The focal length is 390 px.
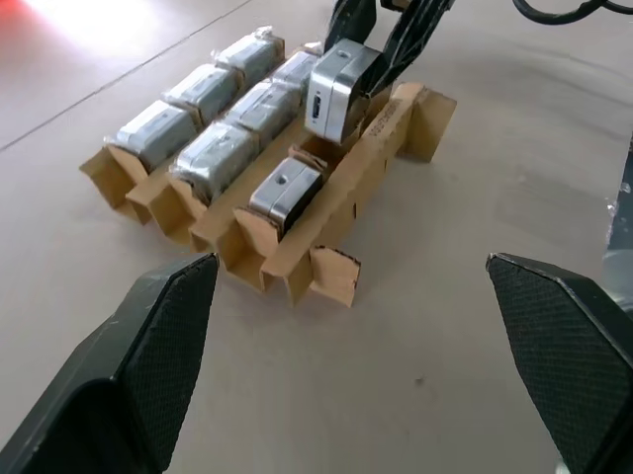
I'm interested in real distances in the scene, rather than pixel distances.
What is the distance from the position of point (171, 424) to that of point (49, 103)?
1.011 feet

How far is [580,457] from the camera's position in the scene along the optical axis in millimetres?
66

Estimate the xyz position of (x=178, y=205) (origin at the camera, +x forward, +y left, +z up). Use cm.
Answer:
(22.1, 7.9, 1.9)

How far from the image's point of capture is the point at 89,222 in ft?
0.730

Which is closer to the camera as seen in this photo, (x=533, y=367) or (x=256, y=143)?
(x=533, y=367)

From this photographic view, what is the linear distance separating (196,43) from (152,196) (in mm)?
212

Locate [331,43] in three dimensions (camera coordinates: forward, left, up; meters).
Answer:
(0.212, -0.008, 0.108)

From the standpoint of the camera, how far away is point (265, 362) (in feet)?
0.573

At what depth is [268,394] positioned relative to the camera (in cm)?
16.6

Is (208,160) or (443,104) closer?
(208,160)

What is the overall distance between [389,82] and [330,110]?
4.1cm

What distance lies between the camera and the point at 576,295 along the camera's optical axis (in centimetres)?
6.9

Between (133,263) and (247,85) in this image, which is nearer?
(133,263)

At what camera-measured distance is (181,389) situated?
2.95 inches

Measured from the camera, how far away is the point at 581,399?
0.219ft

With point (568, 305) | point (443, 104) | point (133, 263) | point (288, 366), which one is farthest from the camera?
point (443, 104)

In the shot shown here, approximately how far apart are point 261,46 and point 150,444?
10.63 inches

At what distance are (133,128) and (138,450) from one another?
19.8cm

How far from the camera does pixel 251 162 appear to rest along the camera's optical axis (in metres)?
0.224

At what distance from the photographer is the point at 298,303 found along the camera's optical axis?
195 mm

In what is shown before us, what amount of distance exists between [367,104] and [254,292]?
118mm

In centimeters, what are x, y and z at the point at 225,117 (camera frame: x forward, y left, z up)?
(22.6, 5.3, 7.2)

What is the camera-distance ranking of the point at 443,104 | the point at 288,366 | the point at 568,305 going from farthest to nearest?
the point at 443,104
the point at 288,366
the point at 568,305
